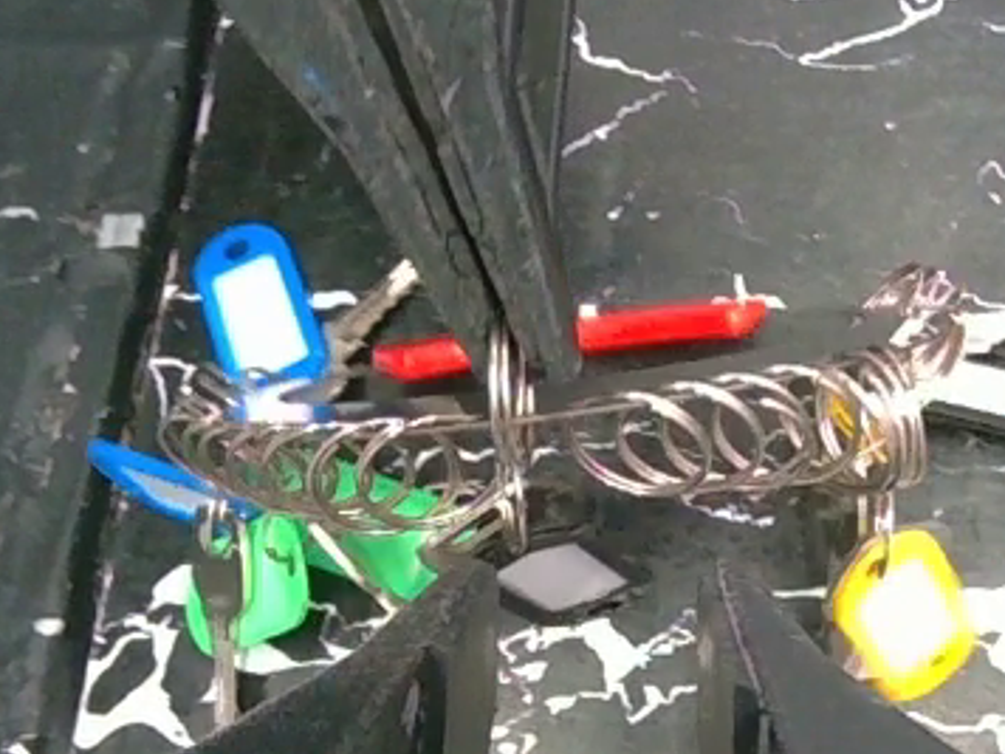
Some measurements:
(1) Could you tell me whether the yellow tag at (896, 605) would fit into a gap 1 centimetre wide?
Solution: no
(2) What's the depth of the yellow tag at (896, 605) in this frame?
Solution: Roughly 22.4 centimetres.
